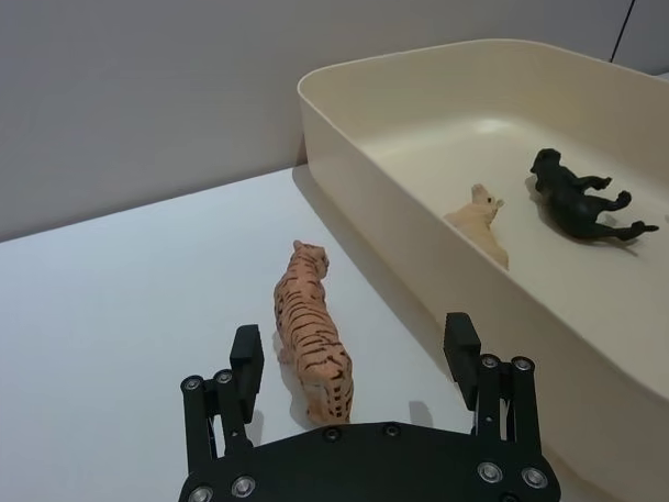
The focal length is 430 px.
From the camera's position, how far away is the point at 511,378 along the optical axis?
15.0 centimetres

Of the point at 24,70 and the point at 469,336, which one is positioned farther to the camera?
the point at 24,70

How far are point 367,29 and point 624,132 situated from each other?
224 mm

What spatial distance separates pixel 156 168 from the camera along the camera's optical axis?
31.9cm

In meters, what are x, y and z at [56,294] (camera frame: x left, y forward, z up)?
(0.158, 0.242, -0.025)

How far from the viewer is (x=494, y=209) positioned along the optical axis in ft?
1.021

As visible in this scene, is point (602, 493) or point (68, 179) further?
point (68, 179)

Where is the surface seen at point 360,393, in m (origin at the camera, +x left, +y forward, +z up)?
(-0.014, 0.223, -0.074)

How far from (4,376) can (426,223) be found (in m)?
0.219

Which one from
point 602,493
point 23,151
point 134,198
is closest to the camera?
point 602,493

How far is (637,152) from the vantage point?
1.134 ft

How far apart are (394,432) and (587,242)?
256 millimetres

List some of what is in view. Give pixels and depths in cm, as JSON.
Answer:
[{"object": "box", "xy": [419, 70], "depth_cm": 36.3}]

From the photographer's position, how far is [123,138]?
295 mm

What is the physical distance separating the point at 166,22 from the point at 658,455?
32.5cm

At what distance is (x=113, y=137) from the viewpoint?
0.956 feet

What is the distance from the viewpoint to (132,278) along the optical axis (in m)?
0.257

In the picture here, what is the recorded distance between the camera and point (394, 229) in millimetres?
249
